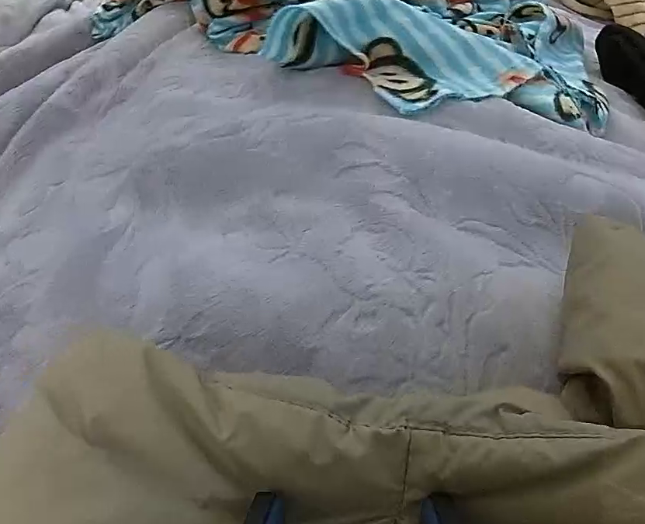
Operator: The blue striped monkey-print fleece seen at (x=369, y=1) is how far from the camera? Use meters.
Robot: About 0.285 m.
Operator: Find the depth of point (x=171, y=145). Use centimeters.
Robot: 26.3 cm, roughly.
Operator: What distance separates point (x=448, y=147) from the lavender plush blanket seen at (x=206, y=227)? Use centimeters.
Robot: Just about 12.2 cm.
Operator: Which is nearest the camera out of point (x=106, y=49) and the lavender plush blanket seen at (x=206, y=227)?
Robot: I'd say the lavender plush blanket seen at (x=206, y=227).
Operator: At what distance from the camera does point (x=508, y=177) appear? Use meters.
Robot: 0.219 m from the camera.
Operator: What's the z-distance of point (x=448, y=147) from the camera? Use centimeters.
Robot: I'd say 23.1 cm.
